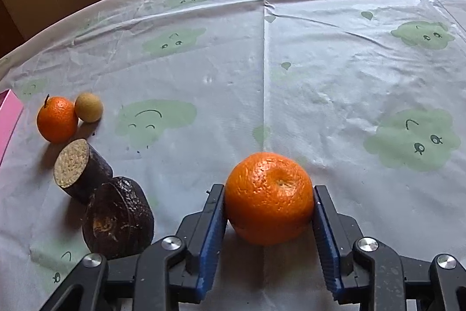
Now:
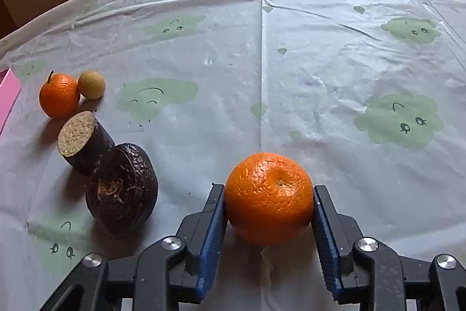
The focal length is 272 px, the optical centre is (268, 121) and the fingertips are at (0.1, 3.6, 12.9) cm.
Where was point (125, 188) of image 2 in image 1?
[119, 226]
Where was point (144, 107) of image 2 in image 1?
[142, 132]
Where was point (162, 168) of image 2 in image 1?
[159, 199]
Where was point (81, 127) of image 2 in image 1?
[76, 156]
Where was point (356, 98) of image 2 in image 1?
[366, 116]
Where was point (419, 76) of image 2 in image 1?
[433, 87]
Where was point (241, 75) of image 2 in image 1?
[243, 94]
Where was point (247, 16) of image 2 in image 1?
[249, 27]
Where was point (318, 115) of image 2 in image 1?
[325, 137]
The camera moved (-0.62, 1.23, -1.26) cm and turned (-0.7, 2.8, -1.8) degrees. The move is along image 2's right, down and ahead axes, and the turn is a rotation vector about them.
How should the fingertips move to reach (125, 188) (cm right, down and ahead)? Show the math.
Match in image 1: (119, 226)
Lens distortion: too large to triangulate
Depth by eye ≈ 11.3 cm
Right of the camera ≈ -6.8 cm
Down from the camera ≈ 3.2 cm
From the fingertips = (right, down, depth) - fingertips = (-6.8, 3.2, 11.3) - (0.1, 3.6, 12.9) = (-6.9, -0.4, -1.6) cm
Between the fingers? no
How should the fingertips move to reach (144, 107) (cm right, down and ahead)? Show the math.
Match in image 1: (142, 132)
Lens distortion: noticeable, but triangulation still works here
With the camera's turn undone = (142, 132) rotated by (0.7, -2.8, 1.8) degrees = (125, 125)
Shift in x = 125 - 144 = -19 px
Pixels from centre = 125 - 268 = -143 px
Depth = (focal length * move right - pixels from centre * move ahead) / shift = (272 * (-0.62) - (-143) * (-1.26)) / (-19) = (-168.64 - 180.18) / (-19) = -348.82 / (-19) = 18.4 cm
Right of the camera ≈ -9.1 cm
Down from the camera ≈ -1.0 cm
From the fingertips = (right, down, depth) - fingertips = (-9.1, -1.0, 18.4) - (0.1, 3.6, 12.9) = (-9.2, -4.6, 5.5) cm
Between the fingers? no
